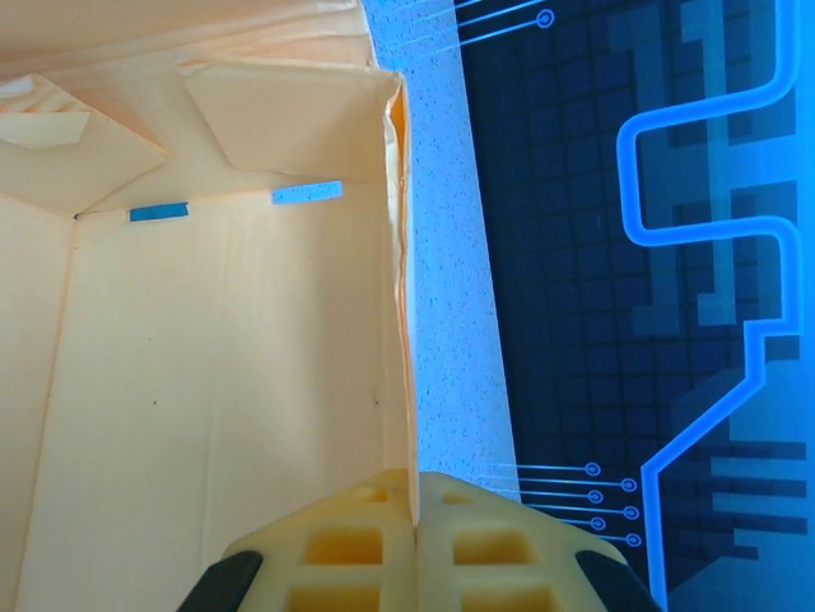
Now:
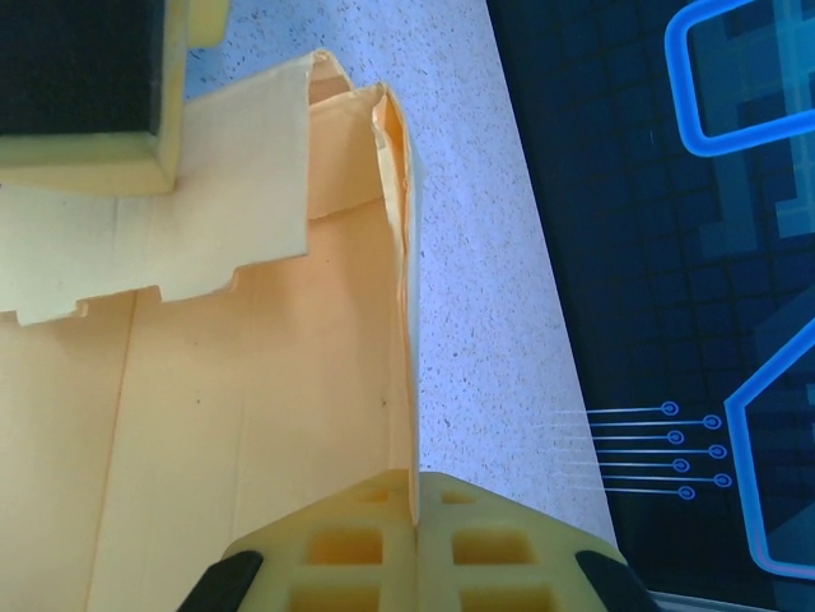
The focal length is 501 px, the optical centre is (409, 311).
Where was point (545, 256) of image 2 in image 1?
[494, 317]
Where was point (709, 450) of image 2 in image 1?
[624, 511]
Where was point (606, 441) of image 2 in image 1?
[533, 496]
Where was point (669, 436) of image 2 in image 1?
[589, 495]
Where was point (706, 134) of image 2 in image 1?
[645, 226]
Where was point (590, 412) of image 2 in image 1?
[520, 467]
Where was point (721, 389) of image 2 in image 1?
[639, 455]
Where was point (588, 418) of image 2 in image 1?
[518, 473]
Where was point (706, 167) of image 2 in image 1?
[642, 255]
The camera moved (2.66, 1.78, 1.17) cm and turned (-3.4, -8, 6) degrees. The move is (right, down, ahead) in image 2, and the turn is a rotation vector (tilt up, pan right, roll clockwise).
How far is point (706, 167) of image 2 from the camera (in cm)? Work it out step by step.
In image 1: (642, 255)
Lens distortion: small
With the camera's turn undone = (642, 255) rotated by (3.4, 8, -6) degrees = (727, 189)
Parallax in y = 189 - 167 = 22 px
Pixels from centre = 189 - 311 = -122 px
Depth = (focal length × move down - pixels from centre × move ahead) / parallax = (501 × 1.78 - (-122) × 1.17) / 22 = (891.78 - (-142.74)) / 22 = 1034.52 / 22 = 47.0 cm
